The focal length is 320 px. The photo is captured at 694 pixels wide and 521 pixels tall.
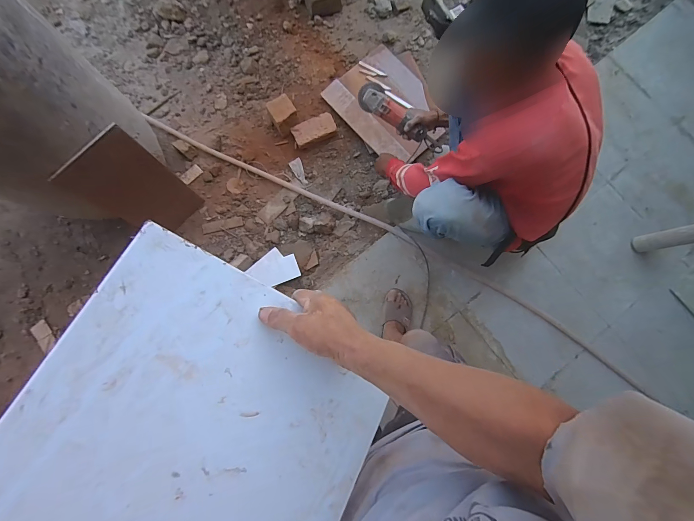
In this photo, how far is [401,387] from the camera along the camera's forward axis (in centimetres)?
31.1

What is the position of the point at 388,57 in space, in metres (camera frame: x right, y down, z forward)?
(0.194, -0.945, 1.484)

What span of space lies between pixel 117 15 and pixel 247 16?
0.62 meters

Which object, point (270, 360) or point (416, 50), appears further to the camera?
point (416, 50)

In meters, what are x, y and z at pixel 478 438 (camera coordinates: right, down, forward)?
(0.117, 0.158, 0.284)

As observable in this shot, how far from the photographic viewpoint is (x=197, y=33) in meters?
1.48

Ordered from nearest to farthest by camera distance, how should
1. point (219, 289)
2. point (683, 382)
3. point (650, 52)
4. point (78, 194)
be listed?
point (219, 289) → point (78, 194) → point (683, 382) → point (650, 52)

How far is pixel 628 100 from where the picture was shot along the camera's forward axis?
4.506 ft

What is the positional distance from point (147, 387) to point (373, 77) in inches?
60.03

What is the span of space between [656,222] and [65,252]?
2408 millimetres

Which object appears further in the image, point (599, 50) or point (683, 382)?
point (599, 50)

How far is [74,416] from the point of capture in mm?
303

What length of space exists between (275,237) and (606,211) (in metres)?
1.35

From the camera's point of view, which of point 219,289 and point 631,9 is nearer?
point 219,289

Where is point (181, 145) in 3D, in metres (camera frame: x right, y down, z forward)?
(-0.722, -0.504, 1.395)

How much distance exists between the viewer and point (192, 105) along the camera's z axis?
4.721ft

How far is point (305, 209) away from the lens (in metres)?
1.39

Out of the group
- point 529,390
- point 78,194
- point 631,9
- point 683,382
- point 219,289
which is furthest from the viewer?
point 631,9

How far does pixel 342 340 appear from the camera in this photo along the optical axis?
0.33 m

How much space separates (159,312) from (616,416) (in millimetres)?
414

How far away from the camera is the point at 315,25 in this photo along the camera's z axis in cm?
153.0

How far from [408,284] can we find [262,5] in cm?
143.7

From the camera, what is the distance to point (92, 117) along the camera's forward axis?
0.95 m
